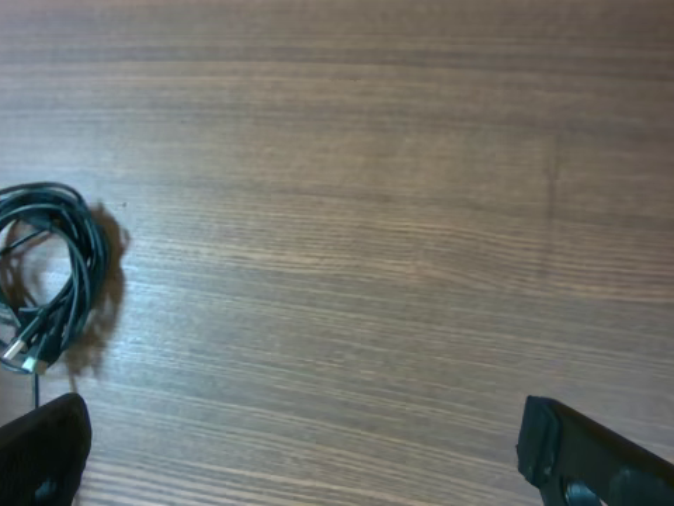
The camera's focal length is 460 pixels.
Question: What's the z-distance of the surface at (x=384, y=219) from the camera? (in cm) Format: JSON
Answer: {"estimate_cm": 29}

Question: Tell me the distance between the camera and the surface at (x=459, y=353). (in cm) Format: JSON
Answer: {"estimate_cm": 26}

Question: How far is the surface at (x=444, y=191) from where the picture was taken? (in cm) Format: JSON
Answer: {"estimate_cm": 29}

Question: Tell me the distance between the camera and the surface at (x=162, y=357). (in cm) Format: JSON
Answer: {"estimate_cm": 28}

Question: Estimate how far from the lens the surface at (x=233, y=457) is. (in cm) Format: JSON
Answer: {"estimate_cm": 26}

